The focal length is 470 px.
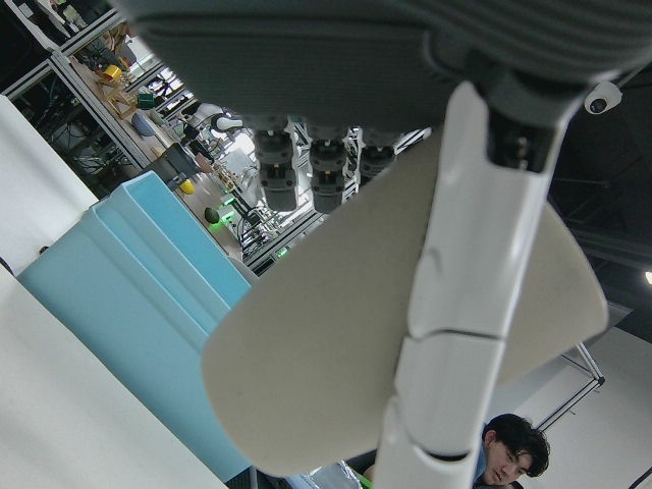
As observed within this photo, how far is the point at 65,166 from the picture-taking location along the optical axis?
1020 millimetres

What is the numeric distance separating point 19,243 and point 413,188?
680 mm

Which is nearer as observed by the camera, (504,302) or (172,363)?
(504,302)

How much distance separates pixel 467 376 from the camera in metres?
0.084

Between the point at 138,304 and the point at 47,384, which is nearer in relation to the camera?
the point at 47,384

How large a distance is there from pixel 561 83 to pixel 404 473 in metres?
0.074

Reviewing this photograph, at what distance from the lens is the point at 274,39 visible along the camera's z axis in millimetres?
76

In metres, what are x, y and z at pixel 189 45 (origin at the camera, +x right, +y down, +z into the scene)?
(-0.023, -0.033, 0.079)

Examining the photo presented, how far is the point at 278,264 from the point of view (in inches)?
4.39

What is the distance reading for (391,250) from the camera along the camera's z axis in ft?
0.330

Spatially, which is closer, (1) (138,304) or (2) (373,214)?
(2) (373,214)

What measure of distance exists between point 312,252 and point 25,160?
36.80 inches

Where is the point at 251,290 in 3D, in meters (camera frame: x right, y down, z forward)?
(-0.019, 0.012, 0.116)

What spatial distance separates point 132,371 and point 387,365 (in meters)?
0.413

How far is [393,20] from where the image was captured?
0.234 ft

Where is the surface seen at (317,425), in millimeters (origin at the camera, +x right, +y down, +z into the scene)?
(-2, 43, 112)

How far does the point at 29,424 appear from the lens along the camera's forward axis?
12.24 inches

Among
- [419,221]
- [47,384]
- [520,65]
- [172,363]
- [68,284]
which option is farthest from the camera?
[172,363]

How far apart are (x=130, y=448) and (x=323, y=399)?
1.141ft

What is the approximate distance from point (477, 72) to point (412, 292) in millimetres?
41

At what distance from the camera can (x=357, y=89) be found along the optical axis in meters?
0.087

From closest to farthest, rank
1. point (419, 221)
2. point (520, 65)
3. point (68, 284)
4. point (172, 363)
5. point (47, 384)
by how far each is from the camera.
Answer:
point (520, 65)
point (419, 221)
point (47, 384)
point (68, 284)
point (172, 363)

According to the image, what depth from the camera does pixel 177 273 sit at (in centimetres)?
44.7
